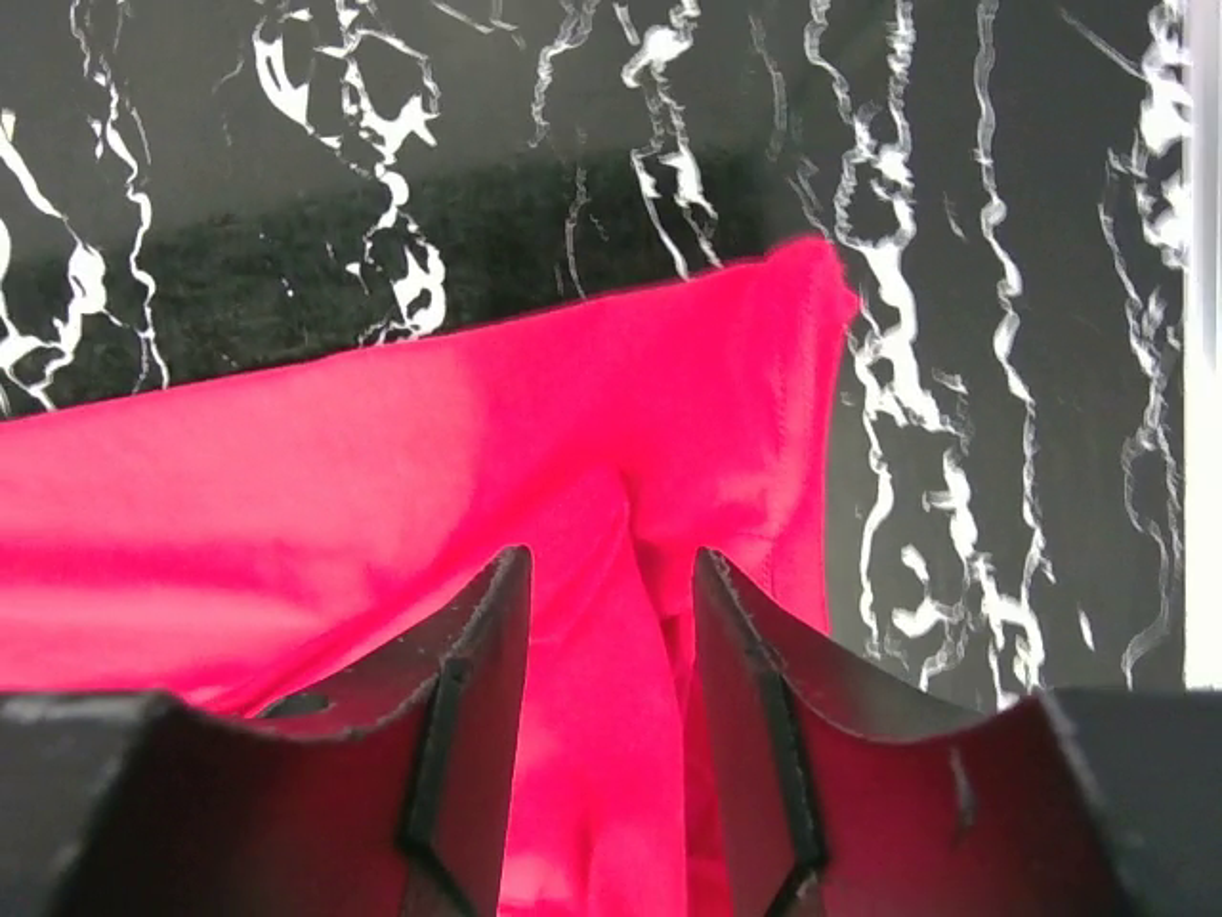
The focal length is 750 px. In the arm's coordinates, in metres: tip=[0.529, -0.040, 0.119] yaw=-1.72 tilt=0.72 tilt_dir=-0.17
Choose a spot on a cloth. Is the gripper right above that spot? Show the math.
Cloth: pixel (214, 543)
Spot straight below the gripper: (606, 485)
Offset right in the picture: about -0.130 m
Offset up in the picture: about -0.019 m
Picture right, in the arm's axes = (cos(yaw), sin(yaw)) = (cos(-1.72), sin(-1.72)) = (-0.149, -0.989)
Picture up, in the arm's axes = (-sin(yaw), cos(yaw)) = (0.989, -0.149)
Move = offset right * picture right + offset up * picture up = -0.130 * (-0.149, -0.989) + (-0.019) * (0.989, -0.149) = (0.001, 0.131) m
Target = tip + move = (0.529, -0.040) + (0.001, 0.131) = (0.530, 0.091) m
Distance to move = sqrt(0.001^2 + 0.131^2) = 0.131 m
Lined up (within 0.02 m)? 0.131 >= 0.02, so no
